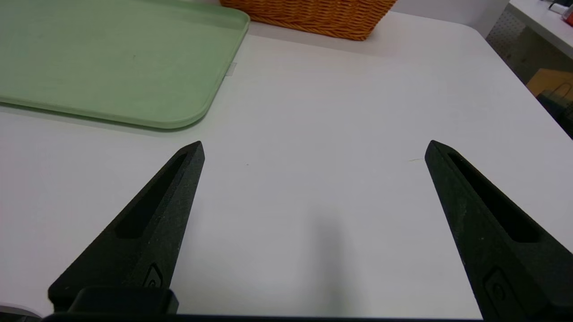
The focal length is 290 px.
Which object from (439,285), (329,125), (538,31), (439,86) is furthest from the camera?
(538,31)

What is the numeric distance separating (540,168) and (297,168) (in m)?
0.24

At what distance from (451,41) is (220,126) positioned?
1.426 ft

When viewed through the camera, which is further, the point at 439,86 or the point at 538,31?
the point at 538,31

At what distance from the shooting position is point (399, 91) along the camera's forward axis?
34.9 cm

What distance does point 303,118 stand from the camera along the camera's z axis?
0.29 meters

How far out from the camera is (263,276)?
0.18 m

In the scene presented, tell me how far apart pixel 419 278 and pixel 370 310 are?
43 mm

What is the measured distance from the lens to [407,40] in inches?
18.08

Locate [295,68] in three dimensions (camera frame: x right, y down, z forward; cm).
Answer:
(0.8, -11.5, 35.3)

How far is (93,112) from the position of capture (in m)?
0.24

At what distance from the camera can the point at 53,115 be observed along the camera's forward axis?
24.8 cm

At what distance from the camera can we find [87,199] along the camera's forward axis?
19.8cm

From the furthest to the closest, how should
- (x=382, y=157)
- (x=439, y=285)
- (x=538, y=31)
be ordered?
(x=538, y=31)
(x=382, y=157)
(x=439, y=285)

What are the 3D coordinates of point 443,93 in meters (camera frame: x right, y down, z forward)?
(0.193, -0.087, 0.360)

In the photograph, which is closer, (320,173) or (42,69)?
(320,173)

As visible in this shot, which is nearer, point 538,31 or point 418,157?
point 418,157

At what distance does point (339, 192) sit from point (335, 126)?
8.2 centimetres

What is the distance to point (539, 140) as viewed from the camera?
317mm

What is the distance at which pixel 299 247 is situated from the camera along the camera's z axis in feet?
0.64

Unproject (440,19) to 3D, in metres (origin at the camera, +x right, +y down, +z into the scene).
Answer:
(0.289, -0.276, 0.550)

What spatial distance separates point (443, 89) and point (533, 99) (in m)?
0.13

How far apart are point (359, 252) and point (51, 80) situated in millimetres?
319
